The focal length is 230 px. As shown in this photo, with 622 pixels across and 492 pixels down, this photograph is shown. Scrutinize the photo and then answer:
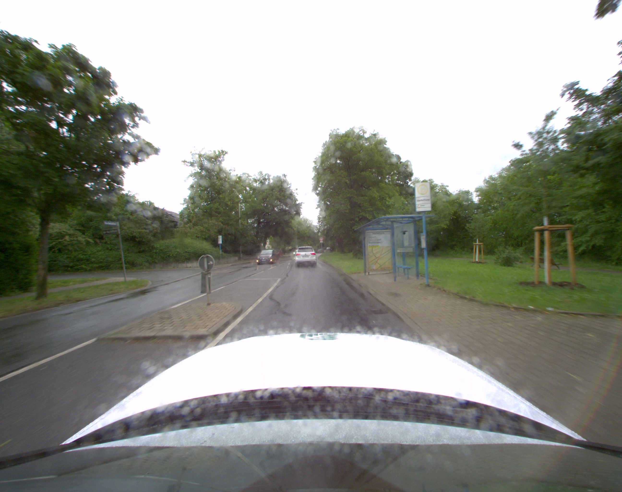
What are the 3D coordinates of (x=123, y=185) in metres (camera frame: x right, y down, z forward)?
(-7.33, -2.24, 8.90)

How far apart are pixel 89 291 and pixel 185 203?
29845 millimetres

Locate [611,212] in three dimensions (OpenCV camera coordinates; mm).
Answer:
(19877, -2109, 15608)

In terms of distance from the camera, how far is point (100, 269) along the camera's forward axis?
1818cm

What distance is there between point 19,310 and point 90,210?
11.3 feet

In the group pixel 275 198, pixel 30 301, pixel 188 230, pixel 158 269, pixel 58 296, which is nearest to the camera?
pixel 30 301

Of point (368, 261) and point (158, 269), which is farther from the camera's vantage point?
point (158, 269)

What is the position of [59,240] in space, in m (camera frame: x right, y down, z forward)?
(-19.03, -0.33, 17.30)

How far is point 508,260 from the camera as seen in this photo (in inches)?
682

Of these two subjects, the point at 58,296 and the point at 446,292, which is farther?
the point at 58,296

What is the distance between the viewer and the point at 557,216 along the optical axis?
892 inches

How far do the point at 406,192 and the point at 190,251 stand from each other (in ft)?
118

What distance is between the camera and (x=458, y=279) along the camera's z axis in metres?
7.59

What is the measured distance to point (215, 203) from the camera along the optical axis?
115ft

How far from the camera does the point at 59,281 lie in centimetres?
1183

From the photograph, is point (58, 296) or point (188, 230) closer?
point (58, 296)

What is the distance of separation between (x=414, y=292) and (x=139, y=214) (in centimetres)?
2361

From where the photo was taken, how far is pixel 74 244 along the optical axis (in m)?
17.7

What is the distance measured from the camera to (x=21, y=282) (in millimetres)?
8712

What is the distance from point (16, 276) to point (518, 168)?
1730 cm

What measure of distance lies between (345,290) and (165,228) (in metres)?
22.9

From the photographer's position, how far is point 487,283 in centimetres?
662

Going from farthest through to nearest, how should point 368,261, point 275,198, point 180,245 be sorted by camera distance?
point 275,198 > point 180,245 > point 368,261
